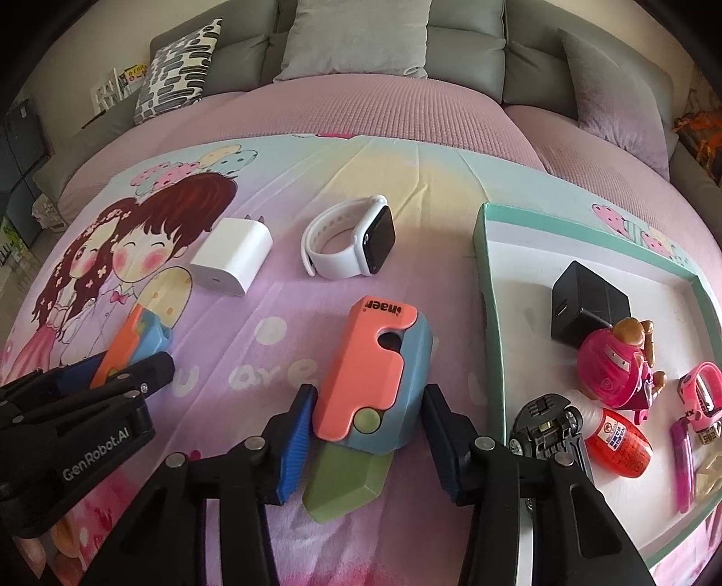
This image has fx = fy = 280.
### When you look at this picture and think about how far things are from the camera, which would you say is nearer, the surface at 534,216 or the cartoon blanket at pixel 280,149?
The closer one is the surface at 534,216.

### How far is the surface at 444,302 from me, looking through this camera?
6.1 inches.

### Depth of the surface at 159,324 minus depth of the surface at 441,513?
1.4 inches more distance.

### Tell me which of the surface at 440,260 and the surface at 281,523 sits nearer to the lens.
Going with the surface at 281,523.

### So how far away from us is the surface at 291,367 in this picture?
5.4 inches from the camera.

